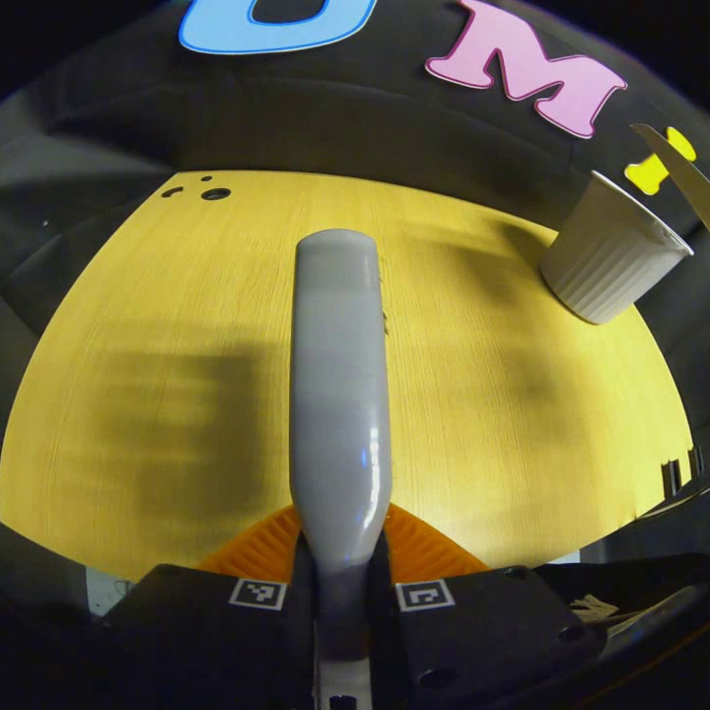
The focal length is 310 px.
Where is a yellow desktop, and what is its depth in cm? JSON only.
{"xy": [158, 414], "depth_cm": 23.9}
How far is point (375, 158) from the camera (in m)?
0.487
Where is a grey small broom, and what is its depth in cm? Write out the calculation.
Pixel: (337, 394)
Edge pixels: (291, 471), (391, 468)
Apparent size = sqrt((391 - 291)^2 + (471 - 468)^2) = 100 px
Actual size ≈ 3.5 cm
Depth = focal length * actual size / apparent size = 310 * 3.5 / 100 = 10.8 cm
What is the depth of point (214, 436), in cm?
24.1
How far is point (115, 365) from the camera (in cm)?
25.3
